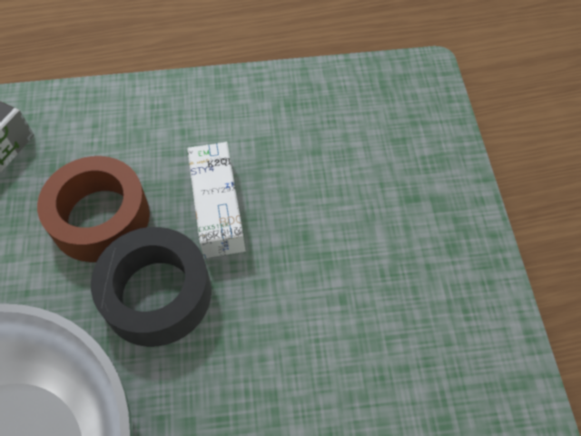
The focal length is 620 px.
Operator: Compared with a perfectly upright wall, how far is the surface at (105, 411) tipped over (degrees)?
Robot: 50°
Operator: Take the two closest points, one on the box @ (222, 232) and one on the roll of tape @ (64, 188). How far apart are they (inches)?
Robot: 0.9 in
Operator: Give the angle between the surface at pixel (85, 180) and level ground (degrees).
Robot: 90°
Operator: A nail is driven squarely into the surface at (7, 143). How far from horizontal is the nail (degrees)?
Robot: 0°
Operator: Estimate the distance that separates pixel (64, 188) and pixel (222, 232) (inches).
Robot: 3.2 in
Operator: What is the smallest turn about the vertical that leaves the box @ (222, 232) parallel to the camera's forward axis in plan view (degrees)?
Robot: 10°
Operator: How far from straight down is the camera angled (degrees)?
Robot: 30°
